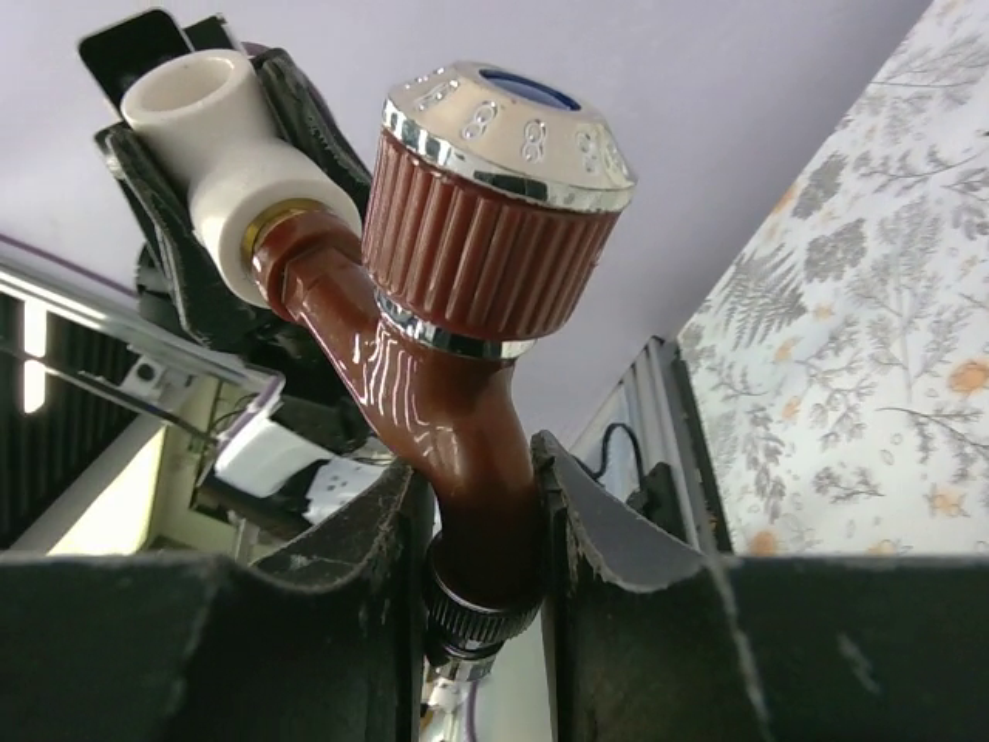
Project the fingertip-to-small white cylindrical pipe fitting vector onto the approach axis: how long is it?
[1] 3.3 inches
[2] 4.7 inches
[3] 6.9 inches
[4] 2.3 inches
[4] 2.3 inches
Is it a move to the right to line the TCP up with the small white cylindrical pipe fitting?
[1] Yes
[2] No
[2] No
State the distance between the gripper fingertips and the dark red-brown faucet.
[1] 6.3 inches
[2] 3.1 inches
[2] 3.1 inches
